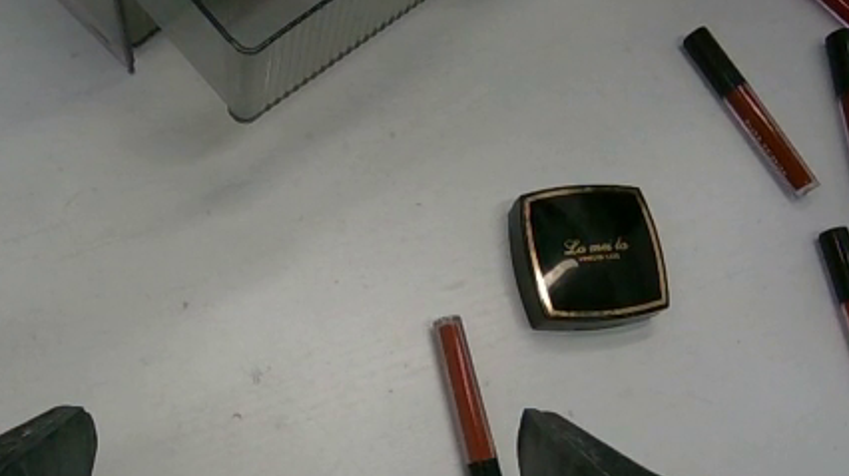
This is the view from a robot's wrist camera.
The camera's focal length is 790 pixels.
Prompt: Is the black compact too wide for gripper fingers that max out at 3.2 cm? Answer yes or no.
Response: Yes

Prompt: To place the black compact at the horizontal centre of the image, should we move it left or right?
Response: Left

